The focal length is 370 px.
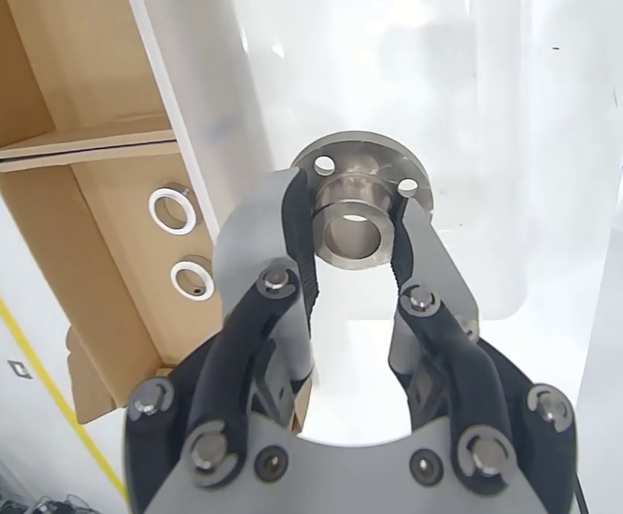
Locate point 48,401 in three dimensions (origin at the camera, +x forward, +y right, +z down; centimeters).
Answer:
(217.3, -144.6, 79.0)

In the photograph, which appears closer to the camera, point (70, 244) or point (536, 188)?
point (536, 188)

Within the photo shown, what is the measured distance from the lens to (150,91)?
12.17 inches

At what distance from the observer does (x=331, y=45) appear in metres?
0.25

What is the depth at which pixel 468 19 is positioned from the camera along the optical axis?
0.21 metres

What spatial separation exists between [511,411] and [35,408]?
2853 mm

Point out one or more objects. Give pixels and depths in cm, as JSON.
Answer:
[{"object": "cardboard boxes", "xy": [25, 30], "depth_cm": 31.1}]

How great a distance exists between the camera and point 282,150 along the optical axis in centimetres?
30.6

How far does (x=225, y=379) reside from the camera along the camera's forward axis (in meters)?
0.08

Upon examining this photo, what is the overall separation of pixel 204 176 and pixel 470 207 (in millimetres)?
206

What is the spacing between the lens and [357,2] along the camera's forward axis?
23.0 cm

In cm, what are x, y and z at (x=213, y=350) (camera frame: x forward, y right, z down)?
(8.2, -2.1, 2.0)

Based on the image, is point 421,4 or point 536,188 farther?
point 536,188

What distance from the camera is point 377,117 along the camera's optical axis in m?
0.27

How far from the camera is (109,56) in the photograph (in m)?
0.30

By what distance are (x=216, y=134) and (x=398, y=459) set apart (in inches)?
9.01

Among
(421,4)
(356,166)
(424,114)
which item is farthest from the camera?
(424,114)

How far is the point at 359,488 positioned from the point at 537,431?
36 millimetres
